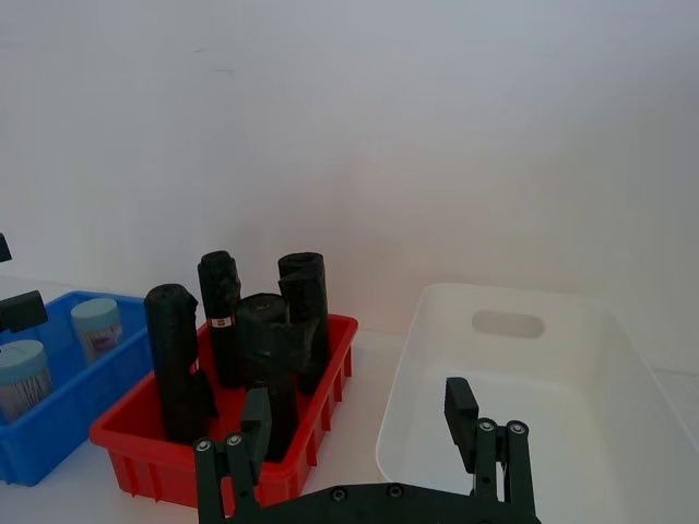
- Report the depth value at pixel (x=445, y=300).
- Approximately 50 cm
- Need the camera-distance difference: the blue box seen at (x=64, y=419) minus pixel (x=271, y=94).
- Approximately -14 cm
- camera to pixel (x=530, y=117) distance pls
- Approximately 47 cm
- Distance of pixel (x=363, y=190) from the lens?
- Approximately 55 cm
